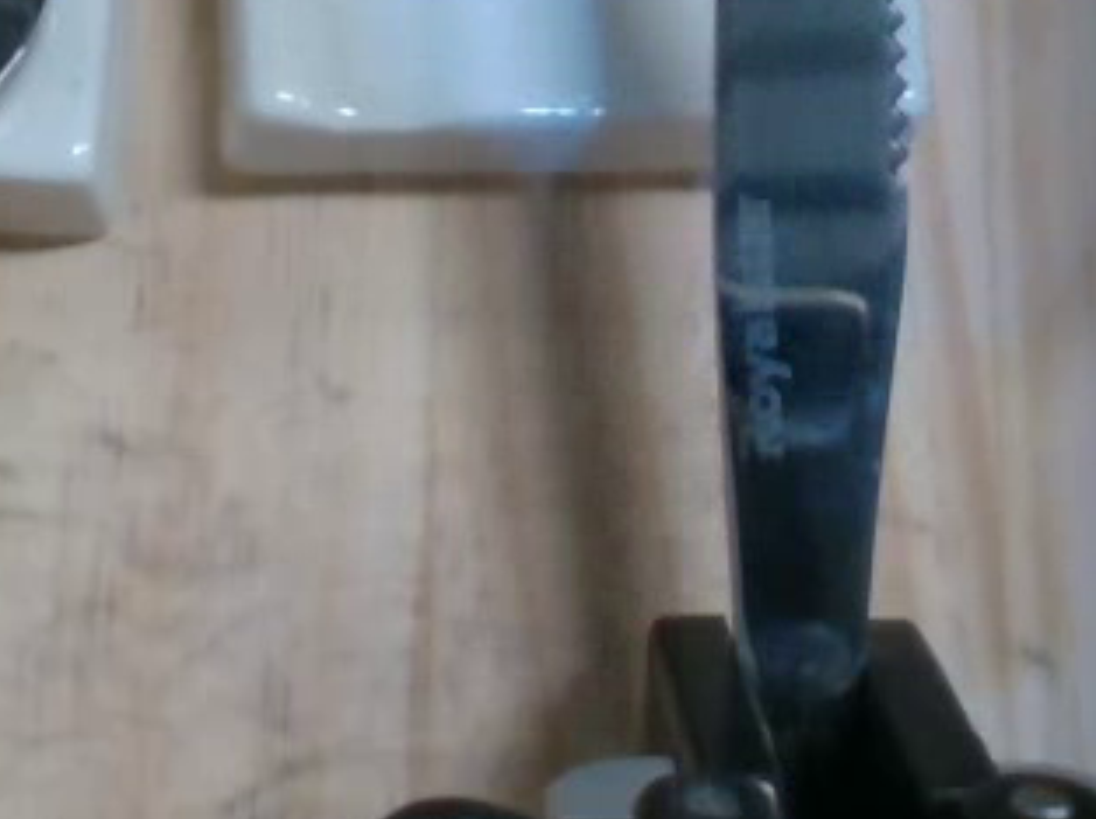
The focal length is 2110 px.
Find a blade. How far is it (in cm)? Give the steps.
Pixel: (810, 134)
Endpoints: (716, 143), (905, 143)
Size in the image = 905 − 716 = 189 px
Actual size ≈ 1.5 cm
Depth = focal length × actual size / size in the image = 2110 × 1.5 / 189 = 16.7 cm
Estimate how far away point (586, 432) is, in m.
0.232
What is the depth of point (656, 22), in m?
0.228
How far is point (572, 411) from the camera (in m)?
0.233
